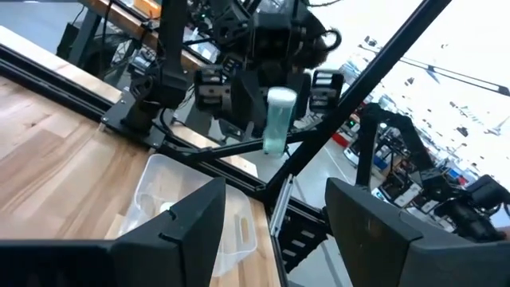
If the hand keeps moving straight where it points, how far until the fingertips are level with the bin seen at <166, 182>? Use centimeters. That'd be 34.4 centimeters.
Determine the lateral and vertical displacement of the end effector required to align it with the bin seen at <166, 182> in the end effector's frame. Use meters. Move the gripper 0.185 meters left and 0.179 meters down.
